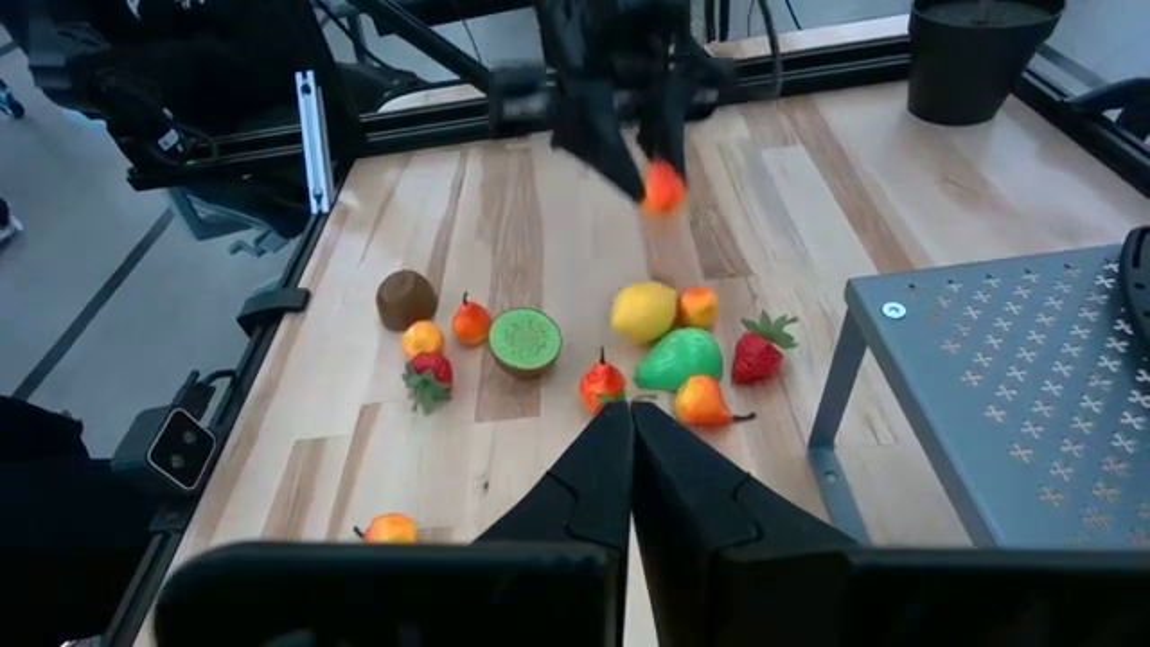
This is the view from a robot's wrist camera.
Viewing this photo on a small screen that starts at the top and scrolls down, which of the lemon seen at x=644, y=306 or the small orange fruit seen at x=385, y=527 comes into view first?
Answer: The lemon
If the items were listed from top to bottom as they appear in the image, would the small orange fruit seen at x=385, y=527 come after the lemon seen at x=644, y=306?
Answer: Yes
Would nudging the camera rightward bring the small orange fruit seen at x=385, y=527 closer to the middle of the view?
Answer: No
